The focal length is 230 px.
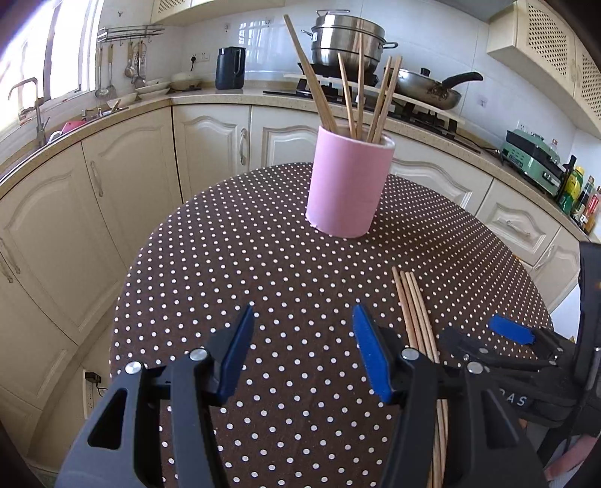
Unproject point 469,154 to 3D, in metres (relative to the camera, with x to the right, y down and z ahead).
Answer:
(0.485, -0.282, 0.501)

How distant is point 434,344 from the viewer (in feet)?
0.535

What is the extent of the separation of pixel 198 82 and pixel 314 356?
5.309 ft

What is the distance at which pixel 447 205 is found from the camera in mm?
378

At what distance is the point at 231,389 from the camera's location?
7.0 centimetres

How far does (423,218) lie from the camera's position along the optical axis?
1.056 ft

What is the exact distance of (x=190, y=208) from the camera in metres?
0.263

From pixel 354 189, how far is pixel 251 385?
0.192 metres

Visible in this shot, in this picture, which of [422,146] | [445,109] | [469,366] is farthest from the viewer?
[445,109]

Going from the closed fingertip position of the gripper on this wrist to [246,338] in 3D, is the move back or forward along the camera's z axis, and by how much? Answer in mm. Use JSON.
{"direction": "back", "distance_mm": 30}

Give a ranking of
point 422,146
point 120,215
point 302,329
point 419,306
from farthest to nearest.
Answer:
point 120,215, point 422,146, point 419,306, point 302,329

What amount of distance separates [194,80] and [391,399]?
160.1 centimetres

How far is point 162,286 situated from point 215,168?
0.830 meters

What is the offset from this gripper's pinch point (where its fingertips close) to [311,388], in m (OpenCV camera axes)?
(0.006, 0.058, 0.006)

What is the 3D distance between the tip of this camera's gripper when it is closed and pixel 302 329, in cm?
4.7

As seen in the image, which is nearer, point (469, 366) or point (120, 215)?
point (469, 366)

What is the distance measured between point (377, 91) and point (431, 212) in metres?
0.531

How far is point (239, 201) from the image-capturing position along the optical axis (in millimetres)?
287

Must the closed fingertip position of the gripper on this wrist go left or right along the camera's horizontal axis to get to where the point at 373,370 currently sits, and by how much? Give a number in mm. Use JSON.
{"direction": "right", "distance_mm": 28}

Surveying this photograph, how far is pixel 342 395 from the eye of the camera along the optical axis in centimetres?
13.4

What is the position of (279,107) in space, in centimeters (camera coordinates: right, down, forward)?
(-7.3, -45.5, 62.9)

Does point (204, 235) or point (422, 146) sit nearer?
point (204, 235)

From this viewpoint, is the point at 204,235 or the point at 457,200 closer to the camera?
the point at 204,235

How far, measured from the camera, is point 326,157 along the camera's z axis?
0.210m

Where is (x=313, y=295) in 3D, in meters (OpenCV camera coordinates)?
(0.009, 0.038, 0.195)

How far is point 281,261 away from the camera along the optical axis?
0.220m

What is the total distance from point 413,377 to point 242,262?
0.179 m
